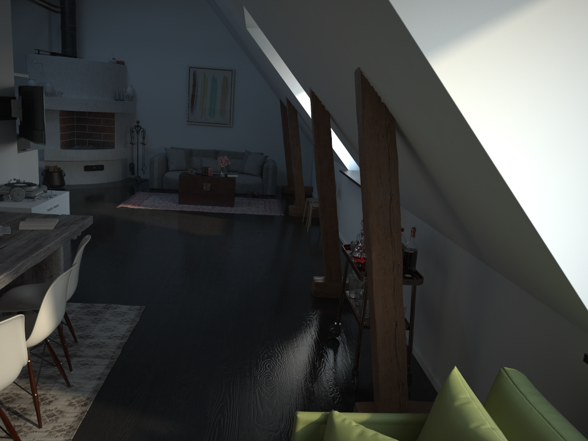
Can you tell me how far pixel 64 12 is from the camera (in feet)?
31.8

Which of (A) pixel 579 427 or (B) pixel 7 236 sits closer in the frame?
(A) pixel 579 427

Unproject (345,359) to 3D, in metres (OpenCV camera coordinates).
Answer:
(0.36, 0.97, 3.53)

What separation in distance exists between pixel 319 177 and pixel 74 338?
7.55 ft

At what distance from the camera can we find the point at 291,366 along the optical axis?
3386 mm

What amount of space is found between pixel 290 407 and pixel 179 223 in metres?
4.65

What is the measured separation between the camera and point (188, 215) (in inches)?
302

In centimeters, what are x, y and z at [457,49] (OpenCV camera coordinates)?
(47, -49, 145)

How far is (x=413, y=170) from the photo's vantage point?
272cm

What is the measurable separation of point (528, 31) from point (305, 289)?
3668 millimetres

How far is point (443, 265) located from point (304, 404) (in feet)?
3.98

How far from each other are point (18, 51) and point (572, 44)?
433 inches

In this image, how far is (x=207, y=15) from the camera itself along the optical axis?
10.3 metres

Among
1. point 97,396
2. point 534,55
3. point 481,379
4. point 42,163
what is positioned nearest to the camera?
point 534,55

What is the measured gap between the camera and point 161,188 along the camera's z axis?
977 centimetres

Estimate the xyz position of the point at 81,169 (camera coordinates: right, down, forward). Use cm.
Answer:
(-405, -97, 971)

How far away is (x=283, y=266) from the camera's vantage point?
217 inches

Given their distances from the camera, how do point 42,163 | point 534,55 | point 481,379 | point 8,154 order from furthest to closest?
point 42,163, point 8,154, point 481,379, point 534,55

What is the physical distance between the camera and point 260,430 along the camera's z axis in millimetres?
2695

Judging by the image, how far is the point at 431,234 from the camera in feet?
11.4

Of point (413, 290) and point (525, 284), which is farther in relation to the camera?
point (413, 290)

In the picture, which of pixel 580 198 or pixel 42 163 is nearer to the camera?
pixel 580 198

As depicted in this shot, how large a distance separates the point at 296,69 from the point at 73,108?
6.41 m
